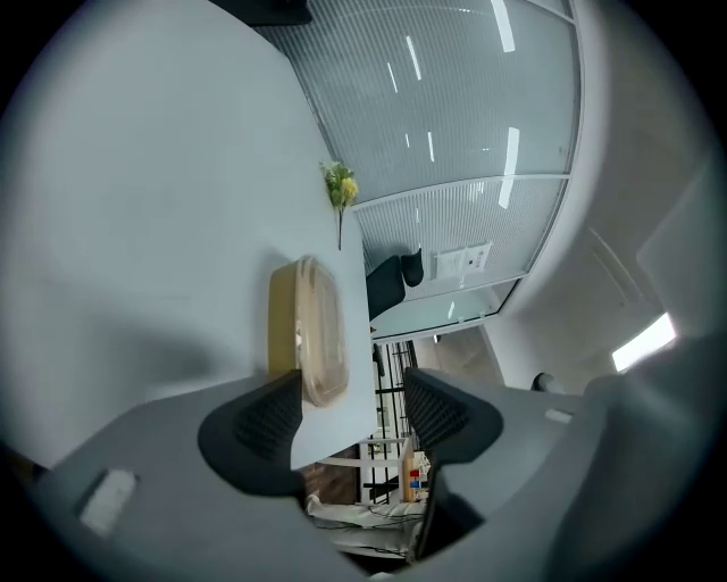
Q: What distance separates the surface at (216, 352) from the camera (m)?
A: Roughly 0.097m.
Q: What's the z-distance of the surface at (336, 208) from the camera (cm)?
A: Approximately 58.2cm.
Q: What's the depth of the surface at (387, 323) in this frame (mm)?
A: Maybe 2292mm.
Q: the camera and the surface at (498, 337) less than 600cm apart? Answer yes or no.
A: yes
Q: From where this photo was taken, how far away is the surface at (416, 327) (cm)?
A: Depth: 244.0cm.
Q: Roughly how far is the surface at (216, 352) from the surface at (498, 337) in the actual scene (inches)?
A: Around 130.8in.
